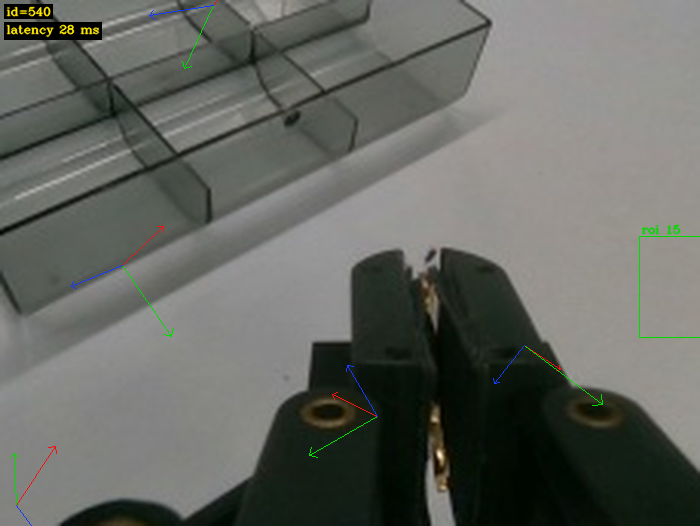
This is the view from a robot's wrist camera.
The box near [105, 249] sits 18.8 cm from the camera.
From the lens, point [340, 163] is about 25.0 cm away.
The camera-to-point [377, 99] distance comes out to 22.5 cm.
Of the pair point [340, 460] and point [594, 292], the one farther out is point [594, 292].
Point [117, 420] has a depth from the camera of 18.0 cm.
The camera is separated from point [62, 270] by 18.2 cm.
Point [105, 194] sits 17.0 cm from the camera.
